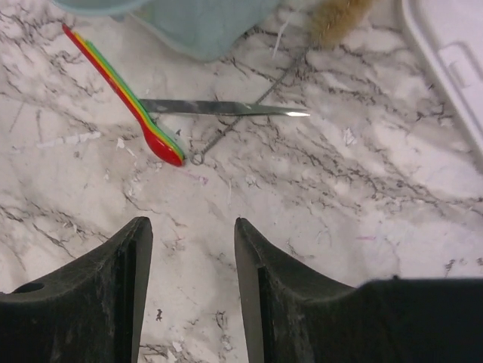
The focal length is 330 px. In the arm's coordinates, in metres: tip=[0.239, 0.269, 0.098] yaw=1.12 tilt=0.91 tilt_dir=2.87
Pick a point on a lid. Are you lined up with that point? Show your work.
Lid: pixel (464, 32)
Where the gripper would land, going straight down: (224, 212)
Error right in the image ≈ 0.140 m
Error up in the image ≈ 0.102 m
Image right, in the arm's axes = (cos(yaw), sin(yaw)) = (cos(1.12), sin(1.12)) = (0.436, 0.900)
Image up, in the arm's axes = (-sin(yaw), cos(yaw)) = (-0.900, 0.436)
Move = error right × image right + error up × image up = 0.140 × (0.436, 0.900) + 0.102 × (-0.900, 0.436) = (-0.031, 0.170) m
Goal = tip + move = (0.239, 0.269) + (-0.031, 0.170) = (0.208, 0.439) m
Length of the move = √((-0.031)² + 0.170²) = 0.173 m
Lined up (within 0.02 m)? 0.173 ≥ 0.02, so no
